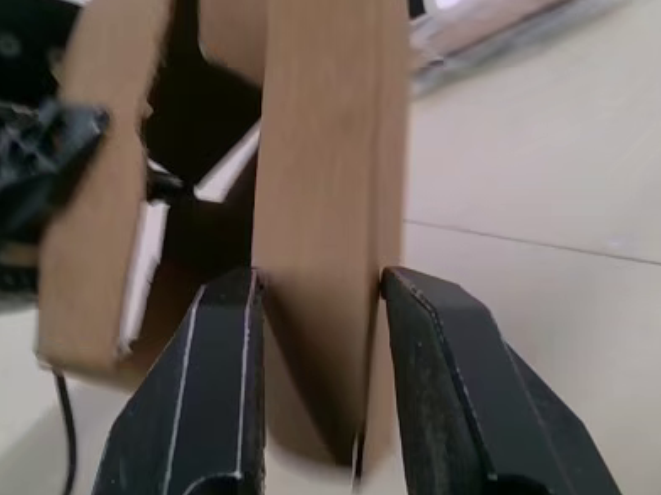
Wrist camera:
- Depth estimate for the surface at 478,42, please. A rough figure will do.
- Estimated at 0.64 m.
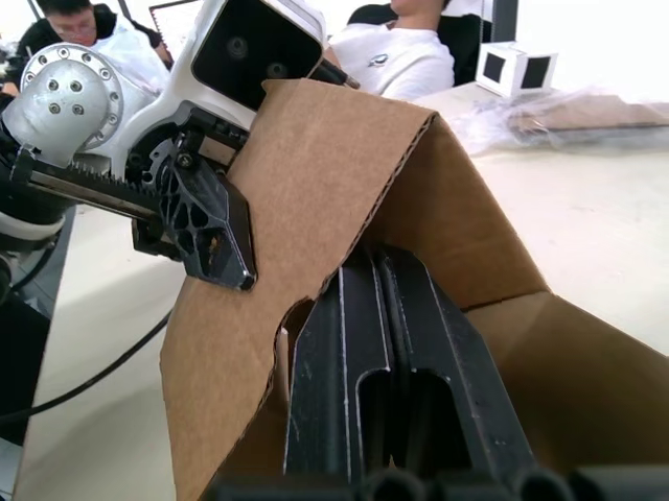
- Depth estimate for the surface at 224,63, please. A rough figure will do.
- Estimated at 0.16 m.
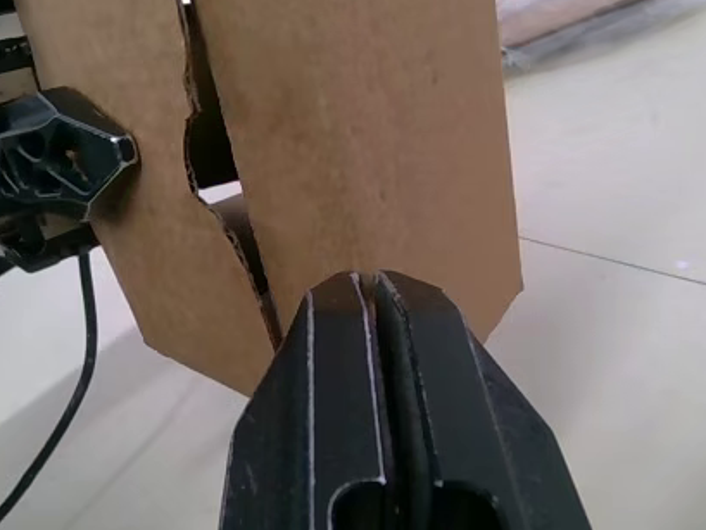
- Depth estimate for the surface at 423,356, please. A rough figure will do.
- Estimated at 0.07 m.
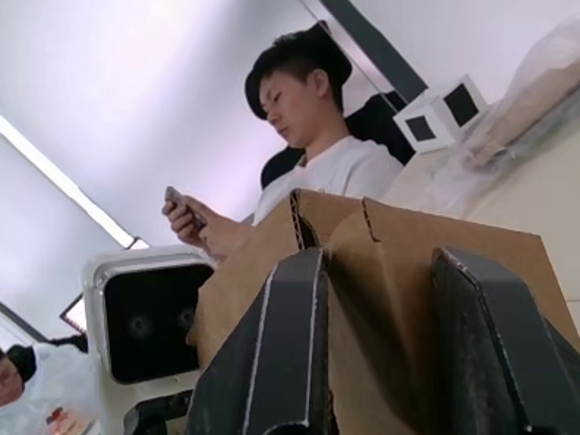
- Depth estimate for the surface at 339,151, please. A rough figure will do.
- Estimated at 1.30 m.
